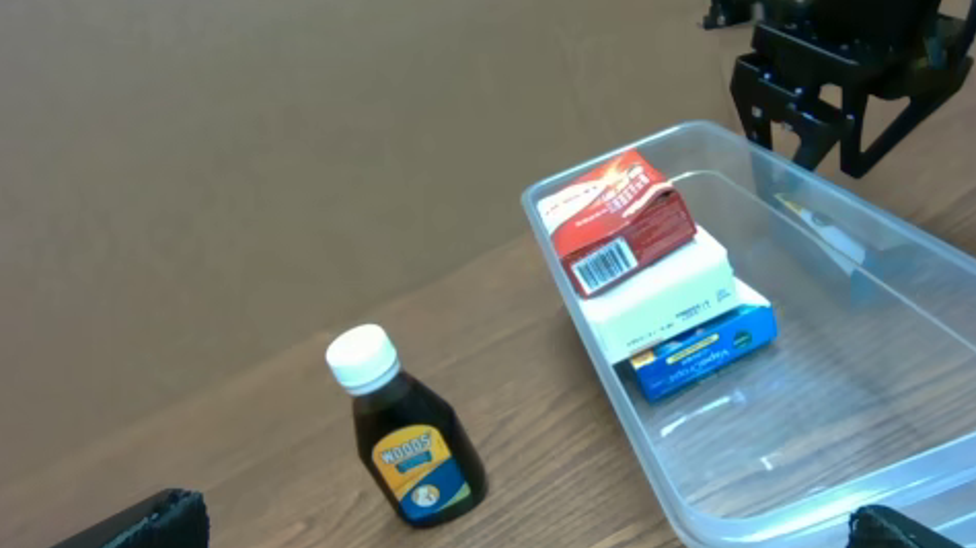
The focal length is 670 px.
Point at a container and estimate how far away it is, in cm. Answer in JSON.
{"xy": [929, 395], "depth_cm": 28.1}
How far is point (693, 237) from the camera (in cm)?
34.9
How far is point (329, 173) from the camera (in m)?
0.562
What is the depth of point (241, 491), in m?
0.444
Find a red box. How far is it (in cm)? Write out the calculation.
Position in the image: (615, 216)
Endpoints: (559, 253), (672, 187)
Span in the image = √((672 − 559)² + (253 − 187)²) = 131 px
Real span ≈ 6.8 cm
Distance from the camera = focal length × real span / span in the image = 670 × 6.8 / 131 = 34.8 cm
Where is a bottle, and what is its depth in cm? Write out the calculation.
Position in the image: (420, 456)
Endpoints: (358, 447), (445, 401)
Span in the image = √((445 − 358)² + (447 − 401)²) = 98 px
Real span ≈ 4.8 cm
Distance from the camera = focal length × real span / span in the image = 670 × 4.8 / 98 = 32.8 cm
